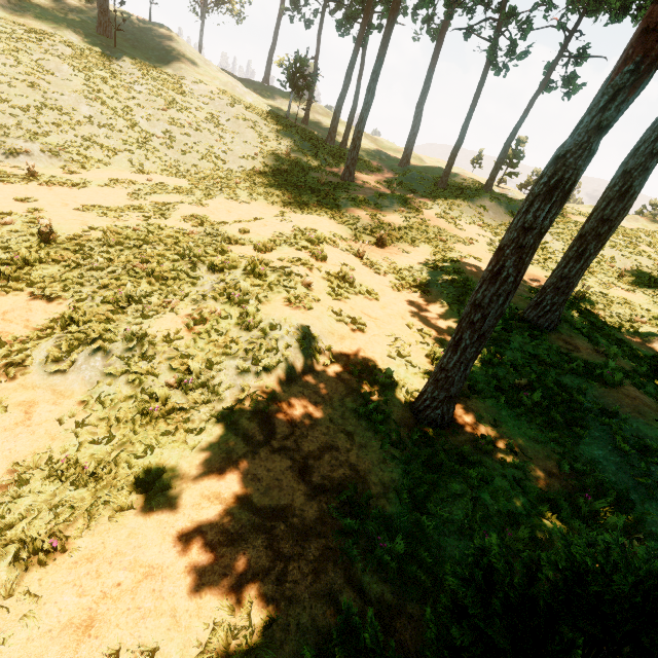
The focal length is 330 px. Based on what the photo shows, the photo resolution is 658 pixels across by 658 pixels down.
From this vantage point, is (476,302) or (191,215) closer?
(476,302)

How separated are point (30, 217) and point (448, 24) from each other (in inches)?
1559

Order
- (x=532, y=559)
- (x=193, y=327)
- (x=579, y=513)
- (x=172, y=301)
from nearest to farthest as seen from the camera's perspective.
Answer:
(x=532, y=559)
(x=579, y=513)
(x=193, y=327)
(x=172, y=301)

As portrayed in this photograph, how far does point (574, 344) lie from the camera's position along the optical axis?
1016 centimetres

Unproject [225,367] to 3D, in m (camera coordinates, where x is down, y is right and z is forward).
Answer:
(0.82, -2.20, 7.00)

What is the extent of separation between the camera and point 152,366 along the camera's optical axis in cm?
693

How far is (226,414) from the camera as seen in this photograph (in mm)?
6227

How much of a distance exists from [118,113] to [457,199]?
24880 millimetres

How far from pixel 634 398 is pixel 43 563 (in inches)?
436

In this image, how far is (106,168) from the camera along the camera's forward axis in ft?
65.1

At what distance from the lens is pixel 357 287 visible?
37.4 feet

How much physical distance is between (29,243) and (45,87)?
18.6 meters

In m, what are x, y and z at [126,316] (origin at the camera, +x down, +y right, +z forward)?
(-0.32, -5.06, 8.23)

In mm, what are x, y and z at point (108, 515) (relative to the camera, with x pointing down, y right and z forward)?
(2537, -2998, 4473)

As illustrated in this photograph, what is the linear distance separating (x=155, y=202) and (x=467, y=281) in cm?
1507

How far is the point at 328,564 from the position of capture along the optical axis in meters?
4.41

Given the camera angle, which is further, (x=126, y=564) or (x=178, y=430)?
(x=178, y=430)

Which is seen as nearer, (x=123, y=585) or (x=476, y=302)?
(x=123, y=585)

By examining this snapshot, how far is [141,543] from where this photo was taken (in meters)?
4.20

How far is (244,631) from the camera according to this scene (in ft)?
12.0

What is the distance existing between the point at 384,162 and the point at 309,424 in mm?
39778

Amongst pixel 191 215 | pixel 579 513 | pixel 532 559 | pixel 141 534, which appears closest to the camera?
pixel 532 559

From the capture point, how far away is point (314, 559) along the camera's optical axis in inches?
174
